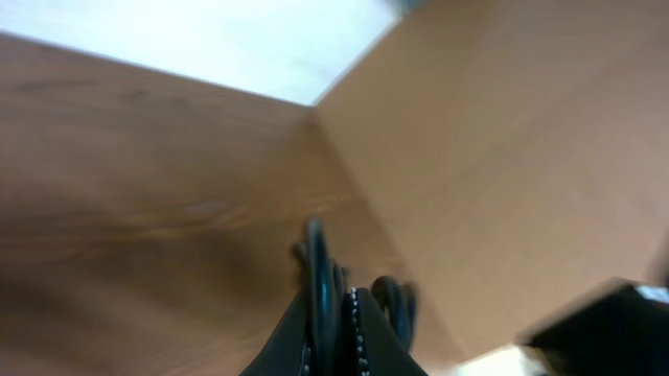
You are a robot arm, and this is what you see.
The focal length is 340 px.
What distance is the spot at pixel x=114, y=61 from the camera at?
roughly 22.7 inches

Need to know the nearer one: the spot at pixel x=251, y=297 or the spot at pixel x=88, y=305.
the spot at pixel x=88, y=305

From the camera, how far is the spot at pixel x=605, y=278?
roughly 26.8 inches

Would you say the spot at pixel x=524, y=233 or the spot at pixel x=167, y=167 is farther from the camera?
the spot at pixel x=524, y=233

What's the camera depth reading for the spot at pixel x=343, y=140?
roughly 39.3 inches

